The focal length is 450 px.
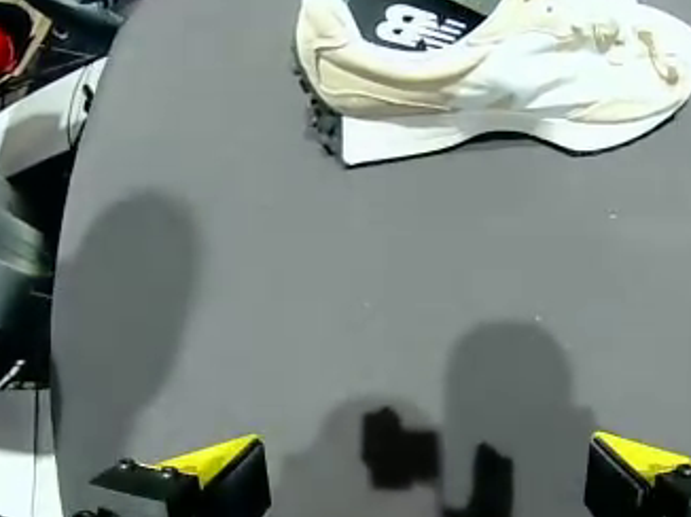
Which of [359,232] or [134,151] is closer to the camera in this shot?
[359,232]

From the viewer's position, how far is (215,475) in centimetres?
8.5

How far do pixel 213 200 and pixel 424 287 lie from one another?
0.160m

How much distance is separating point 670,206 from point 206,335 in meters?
0.321

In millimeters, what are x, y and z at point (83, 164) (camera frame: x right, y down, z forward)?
(-240, -86, 352)

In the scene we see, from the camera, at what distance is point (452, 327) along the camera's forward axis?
249 mm

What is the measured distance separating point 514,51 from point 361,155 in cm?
11.7

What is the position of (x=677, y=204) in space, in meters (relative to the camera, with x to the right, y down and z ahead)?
(0.223, -0.041, 0.244)

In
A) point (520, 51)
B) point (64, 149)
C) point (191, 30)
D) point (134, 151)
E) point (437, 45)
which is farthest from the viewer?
point (64, 149)

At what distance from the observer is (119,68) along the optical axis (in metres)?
0.387

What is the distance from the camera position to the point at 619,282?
237 mm

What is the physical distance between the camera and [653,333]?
222mm

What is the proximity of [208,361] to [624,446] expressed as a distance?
24.0 centimetres

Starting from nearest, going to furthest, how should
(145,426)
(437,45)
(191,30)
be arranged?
(437,45), (145,426), (191,30)

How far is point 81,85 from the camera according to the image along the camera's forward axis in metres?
0.728

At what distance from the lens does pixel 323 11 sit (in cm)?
20.6

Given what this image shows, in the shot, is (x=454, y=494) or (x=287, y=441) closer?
(x=454, y=494)

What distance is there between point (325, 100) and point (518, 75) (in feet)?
0.373

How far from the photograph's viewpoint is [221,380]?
264 millimetres

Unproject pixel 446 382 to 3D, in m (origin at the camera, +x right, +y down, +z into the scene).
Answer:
(0.055, 0.069, 0.239)

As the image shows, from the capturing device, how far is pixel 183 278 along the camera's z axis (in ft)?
0.959

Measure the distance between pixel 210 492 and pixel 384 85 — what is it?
0.701 ft
